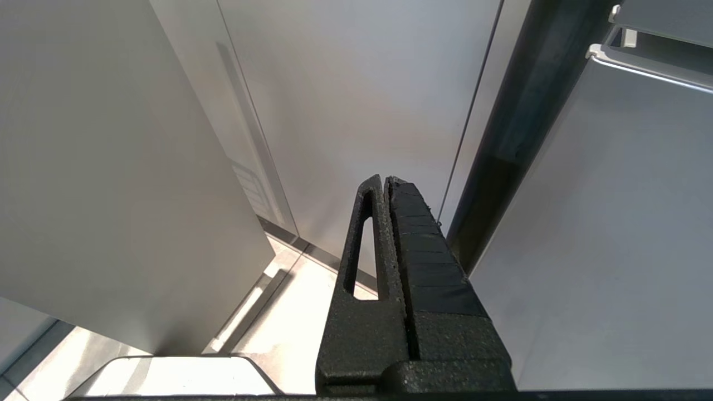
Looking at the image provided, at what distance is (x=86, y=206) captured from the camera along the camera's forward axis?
0.400 metres

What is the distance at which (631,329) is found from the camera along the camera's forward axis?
0.320m

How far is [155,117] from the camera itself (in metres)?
0.426

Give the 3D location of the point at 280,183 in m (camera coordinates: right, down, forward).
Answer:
(-0.151, -0.037, 0.702)

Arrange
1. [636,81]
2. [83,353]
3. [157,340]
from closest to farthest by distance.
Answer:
[636,81] < [157,340] < [83,353]

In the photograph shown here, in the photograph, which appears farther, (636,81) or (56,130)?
(56,130)

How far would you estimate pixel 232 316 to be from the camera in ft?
2.911

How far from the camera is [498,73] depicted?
0.994ft

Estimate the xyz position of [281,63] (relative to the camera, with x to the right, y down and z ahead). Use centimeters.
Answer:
(-9.1, -16.7, 42.8)

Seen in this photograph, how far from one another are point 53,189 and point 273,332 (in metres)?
0.630

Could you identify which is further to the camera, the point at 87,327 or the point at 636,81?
the point at 87,327

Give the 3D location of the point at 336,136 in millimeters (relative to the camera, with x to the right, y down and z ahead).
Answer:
(-28, -89, 482)

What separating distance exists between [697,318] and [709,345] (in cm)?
3.6

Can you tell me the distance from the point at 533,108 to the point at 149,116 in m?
0.420

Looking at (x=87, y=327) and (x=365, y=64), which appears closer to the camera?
(x=365, y=64)

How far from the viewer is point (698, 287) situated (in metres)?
0.252

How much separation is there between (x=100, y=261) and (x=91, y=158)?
0.471ft

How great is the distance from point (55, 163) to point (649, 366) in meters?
0.621

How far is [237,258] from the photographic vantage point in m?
0.731

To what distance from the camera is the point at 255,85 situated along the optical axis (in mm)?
490

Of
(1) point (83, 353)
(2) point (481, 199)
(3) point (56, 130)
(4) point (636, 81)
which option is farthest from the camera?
(1) point (83, 353)

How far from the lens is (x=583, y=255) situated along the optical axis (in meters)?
0.289

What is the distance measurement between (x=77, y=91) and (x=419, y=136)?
34.7 cm
